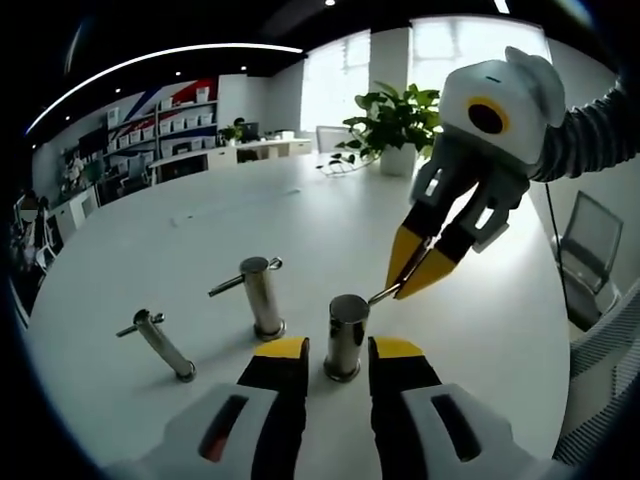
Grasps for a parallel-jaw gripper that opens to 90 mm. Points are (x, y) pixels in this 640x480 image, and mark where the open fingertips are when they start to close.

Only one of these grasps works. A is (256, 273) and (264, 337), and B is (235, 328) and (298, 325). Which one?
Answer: A

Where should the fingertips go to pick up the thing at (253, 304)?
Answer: [[239, 294], [293, 290]]

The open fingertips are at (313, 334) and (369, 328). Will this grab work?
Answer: Yes

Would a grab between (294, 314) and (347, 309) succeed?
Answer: No

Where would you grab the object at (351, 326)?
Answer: [[308, 337], [378, 347]]

